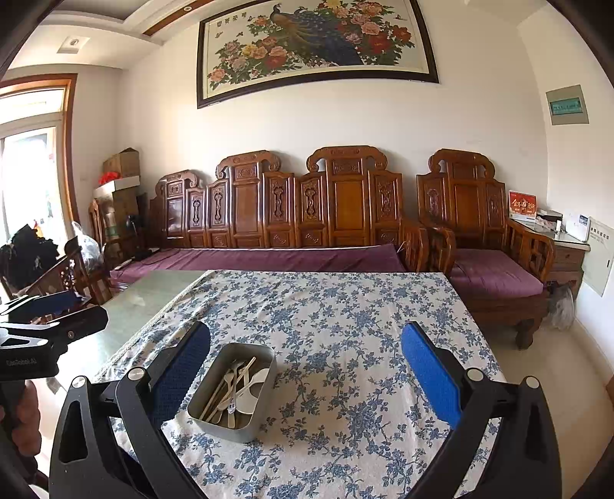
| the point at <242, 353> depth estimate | 48.4 centimeters |
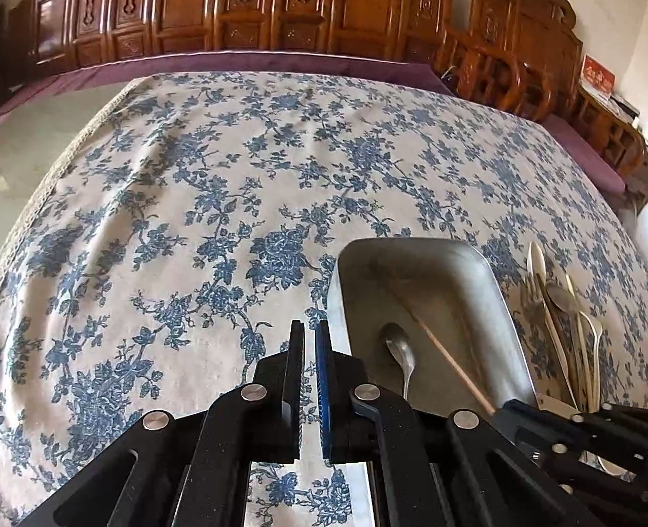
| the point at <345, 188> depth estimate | 33.3 centimeters |
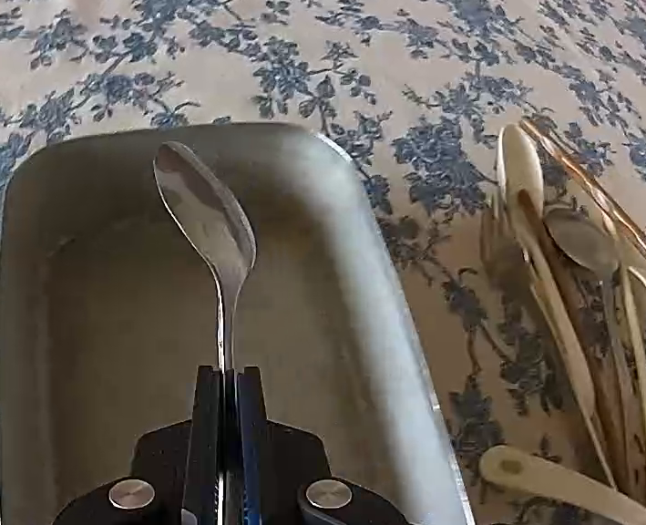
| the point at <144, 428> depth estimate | 18.4 centimeters |
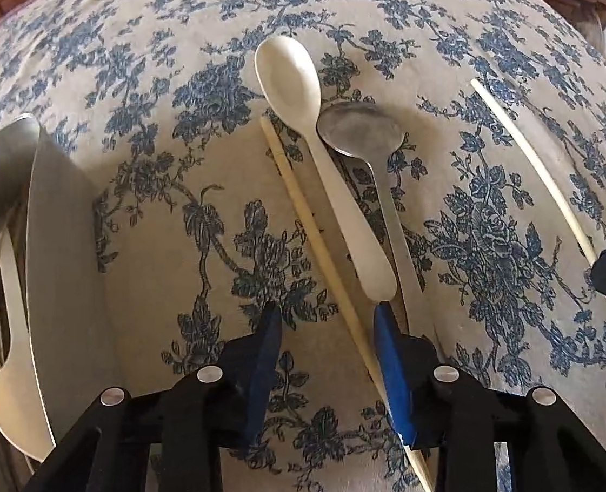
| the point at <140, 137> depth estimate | 16.7 centimeters |
